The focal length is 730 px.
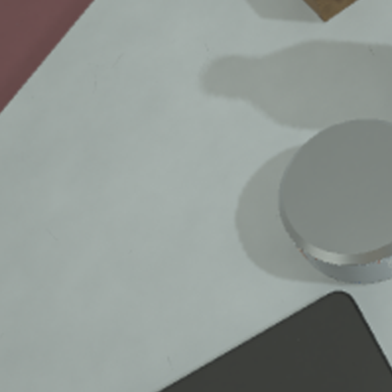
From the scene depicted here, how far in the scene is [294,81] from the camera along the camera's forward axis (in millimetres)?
460

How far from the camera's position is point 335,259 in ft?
1.18

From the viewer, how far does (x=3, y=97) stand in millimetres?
1701

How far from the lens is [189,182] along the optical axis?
1.499 feet

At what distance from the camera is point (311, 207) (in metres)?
0.37

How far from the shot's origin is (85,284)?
1.488ft

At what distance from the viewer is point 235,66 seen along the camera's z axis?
485mm

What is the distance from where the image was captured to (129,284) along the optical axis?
0.44 metres

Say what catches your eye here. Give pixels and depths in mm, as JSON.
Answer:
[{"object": "can", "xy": [363, 202], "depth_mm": 363}]
